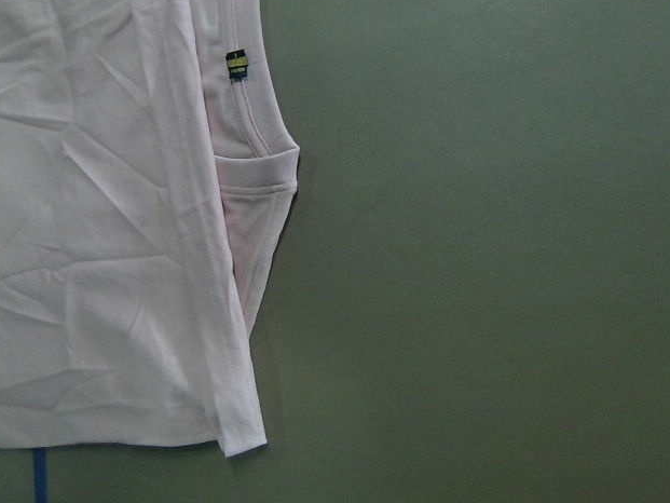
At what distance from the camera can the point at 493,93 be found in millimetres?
259

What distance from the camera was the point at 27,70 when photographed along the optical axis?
1.081 ft

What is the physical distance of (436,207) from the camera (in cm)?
26.3

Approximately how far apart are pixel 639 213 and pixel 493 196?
0.222ft

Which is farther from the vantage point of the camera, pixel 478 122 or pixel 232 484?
pixel 232 484

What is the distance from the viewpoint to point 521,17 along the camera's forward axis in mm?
257

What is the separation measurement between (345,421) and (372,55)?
20.1cm

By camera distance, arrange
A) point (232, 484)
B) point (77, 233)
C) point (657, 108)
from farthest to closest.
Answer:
point (77, 233)
point (232, 484)
point (657, 108)

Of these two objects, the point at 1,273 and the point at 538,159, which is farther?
the point at 1,273

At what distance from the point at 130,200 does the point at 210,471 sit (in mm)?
169

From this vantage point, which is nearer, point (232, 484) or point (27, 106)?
point (232, 484)

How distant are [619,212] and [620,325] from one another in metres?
0.055

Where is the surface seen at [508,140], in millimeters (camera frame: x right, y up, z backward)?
(89, 57, -256)

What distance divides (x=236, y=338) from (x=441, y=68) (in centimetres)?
18.7

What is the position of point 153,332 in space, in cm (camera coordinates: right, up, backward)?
(-10.9, -4.9, -30.0)

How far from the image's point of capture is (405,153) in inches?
10.59

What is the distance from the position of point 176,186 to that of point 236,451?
158 mm

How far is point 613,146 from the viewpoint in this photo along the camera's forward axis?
24.3 centimetres

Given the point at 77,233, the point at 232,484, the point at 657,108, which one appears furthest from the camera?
the point at 77,233

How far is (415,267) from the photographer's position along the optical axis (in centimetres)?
26.5

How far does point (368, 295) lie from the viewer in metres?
0.270

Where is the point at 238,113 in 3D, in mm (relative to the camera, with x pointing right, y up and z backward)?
(-56, 81, -294)

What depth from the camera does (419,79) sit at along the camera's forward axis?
0.881ft
